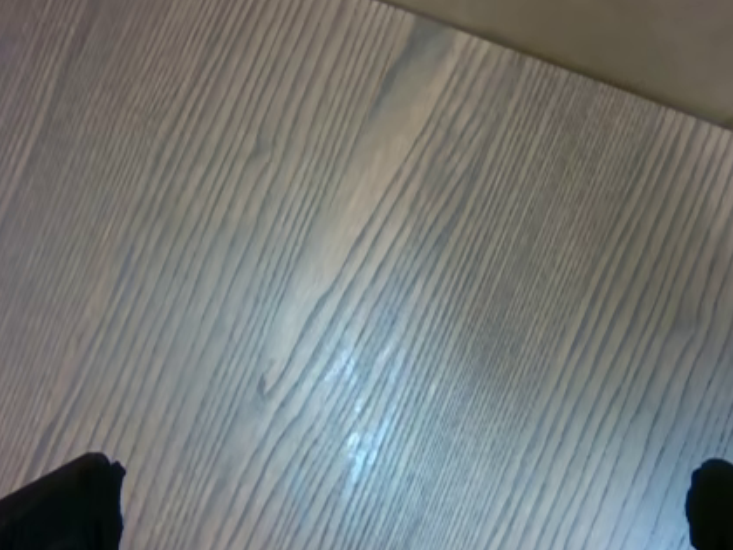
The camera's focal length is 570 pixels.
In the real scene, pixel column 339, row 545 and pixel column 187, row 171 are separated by 25.4 cm, point to point.
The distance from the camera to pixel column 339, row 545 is 34.8 cm.
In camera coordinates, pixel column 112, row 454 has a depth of 37.5 cm.
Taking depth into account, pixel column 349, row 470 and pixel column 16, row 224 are 27.3 cm apart.
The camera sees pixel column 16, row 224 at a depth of 39.5 cm.
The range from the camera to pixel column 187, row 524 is 36.4 cm.
